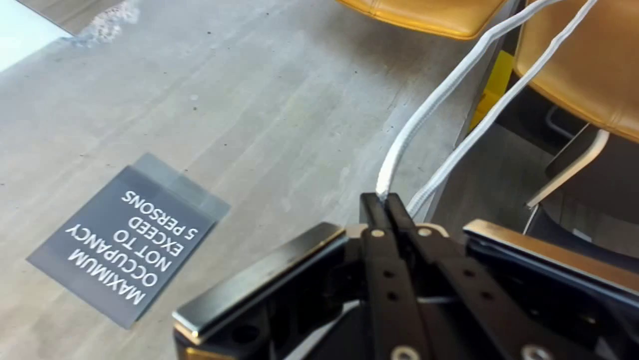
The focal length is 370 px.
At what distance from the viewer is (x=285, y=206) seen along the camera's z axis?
59.1 cm

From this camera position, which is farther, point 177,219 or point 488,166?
point 488,166

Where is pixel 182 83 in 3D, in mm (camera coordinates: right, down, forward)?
(-248, -178, 671)

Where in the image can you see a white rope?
(422,117)

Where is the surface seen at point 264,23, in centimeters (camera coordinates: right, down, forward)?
(-11.9, -34.2, 80.2)

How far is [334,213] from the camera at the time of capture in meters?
0.607

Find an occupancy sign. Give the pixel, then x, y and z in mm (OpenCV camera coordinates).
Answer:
(132,240), at (-257, 83, 507)

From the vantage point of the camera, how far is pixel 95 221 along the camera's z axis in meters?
0.508

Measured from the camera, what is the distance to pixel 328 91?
0.746 metres

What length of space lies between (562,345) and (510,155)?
1.762m

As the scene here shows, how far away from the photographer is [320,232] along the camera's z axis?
0.126 meters

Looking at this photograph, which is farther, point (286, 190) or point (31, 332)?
point (286, 190)

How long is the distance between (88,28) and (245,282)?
78.0cm

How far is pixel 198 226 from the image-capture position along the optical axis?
0.539 meters

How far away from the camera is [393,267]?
0.101m

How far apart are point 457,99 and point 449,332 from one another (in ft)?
2.727

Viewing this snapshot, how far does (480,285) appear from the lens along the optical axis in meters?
0.092

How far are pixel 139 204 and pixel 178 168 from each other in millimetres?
82

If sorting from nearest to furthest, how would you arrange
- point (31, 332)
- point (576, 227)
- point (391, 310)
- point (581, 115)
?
point (391, 310) < point (31, 332) < point (581, 115) < point (576, 227)
